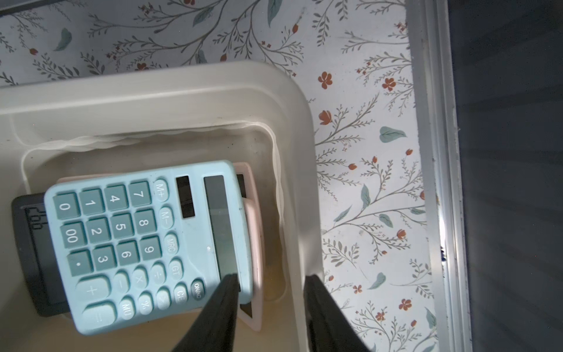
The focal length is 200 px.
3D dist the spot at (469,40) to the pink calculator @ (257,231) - 34 centimeters
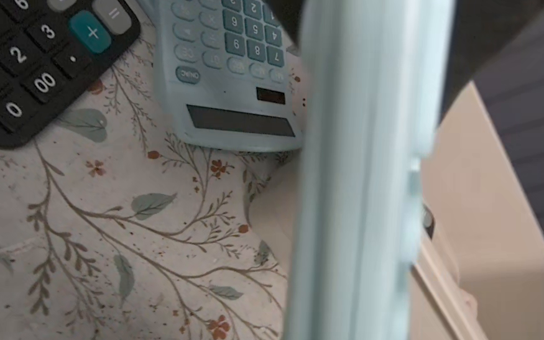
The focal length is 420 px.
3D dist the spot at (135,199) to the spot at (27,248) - 6 centimeters
